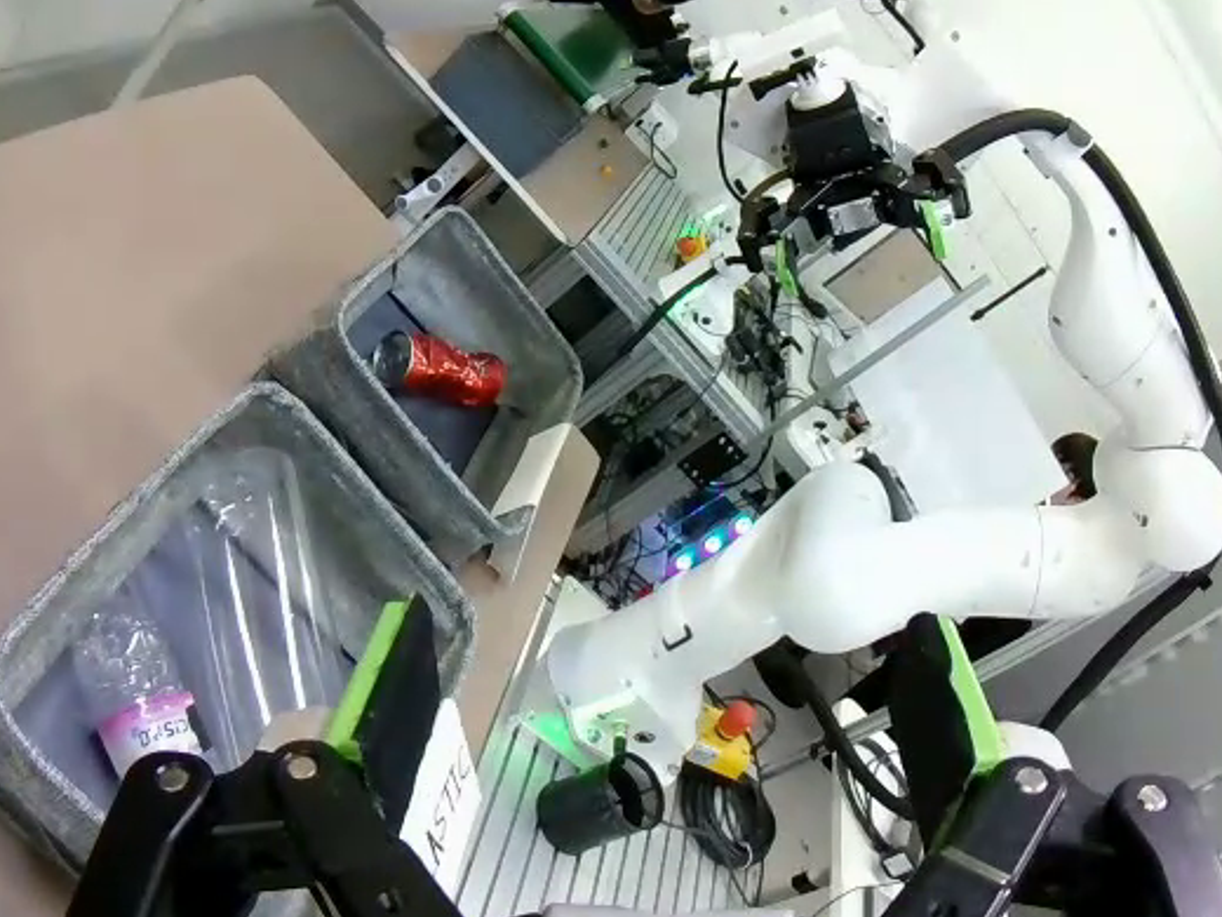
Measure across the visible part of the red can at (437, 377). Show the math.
True size ≈ 5.5 cm
Edge pixels: (433, 398), (446, 341)
Size in the image = sqrt((446 - 433)^2 + (398 - 341)^2) = 58 px
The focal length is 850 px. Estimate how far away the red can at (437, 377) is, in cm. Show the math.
Depth = focal length * true size / size in the image = 850 * 5.5 / 58 = 80.6 cm
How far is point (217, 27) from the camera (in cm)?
250.6
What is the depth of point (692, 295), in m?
1.901
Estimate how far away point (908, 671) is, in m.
0.132
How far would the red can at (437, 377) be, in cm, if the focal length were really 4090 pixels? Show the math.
Depth = focal length * true size / size in the image = 4090 * 5.5 / 58 = 387.8 cm
